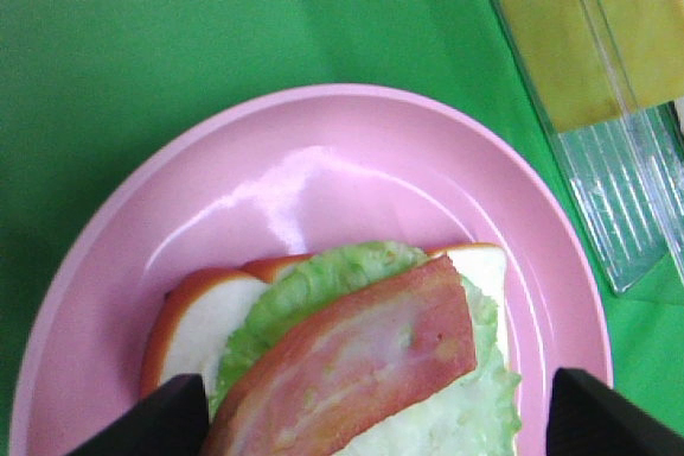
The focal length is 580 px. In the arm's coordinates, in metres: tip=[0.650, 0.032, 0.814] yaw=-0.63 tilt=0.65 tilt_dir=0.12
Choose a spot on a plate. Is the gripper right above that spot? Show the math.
Plate: pixel (317, 166)
Going straight down, the gripper lands at: (246, 365)
Offset right in the picture ≈ 0.019 m
Offset up in the picture ≈ 0.068 m
Picture right, in the arm's axes = (cos(yaw), sin(yaw)) = (cos(-0.63), sin(-0.63)) = (0.808, -0.589)
Picture up, in the arm's axes = (-sin(yaw), cos(yaw)) = (0.589, 0.808)
Move = offset right · picture right + offset up · picture up = 0.019 · (0.808, -0.589) + 0.068 · (0.589, 0.808) = (0.055, 0.044) m
Target = tip + move = (0.650, 0.032) + (0.055, 0.044) = (0.705, 0.076) m
Length of the move = √(0.055² + 0.044²) = 0.070 m
Lined up (within 0.02 m)? 0.070 ≥ 0.02, so no
